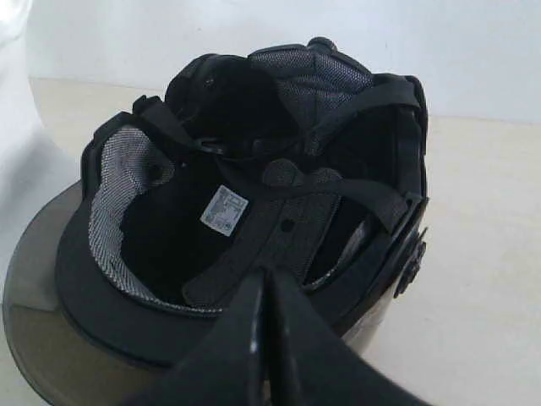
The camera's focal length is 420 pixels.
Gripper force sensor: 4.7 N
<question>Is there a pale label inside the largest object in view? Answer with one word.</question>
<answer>Yes</answer>
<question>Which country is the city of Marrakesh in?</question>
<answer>Marrakesh is in Morocco.</answer>
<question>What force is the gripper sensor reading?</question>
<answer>The gripper force sensor reads 4.7 N.</answer>
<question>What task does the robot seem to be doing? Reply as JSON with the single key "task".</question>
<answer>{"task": "reaching toward a helmet, perhaps to grasp it"}</answer>
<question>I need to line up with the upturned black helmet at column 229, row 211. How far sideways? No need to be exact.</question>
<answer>Left 0.03m</answer>
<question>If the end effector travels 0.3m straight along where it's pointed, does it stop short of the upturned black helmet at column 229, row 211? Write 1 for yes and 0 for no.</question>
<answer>0</answer>
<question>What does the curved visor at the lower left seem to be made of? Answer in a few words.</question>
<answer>Tinted see-through plastic</answer>
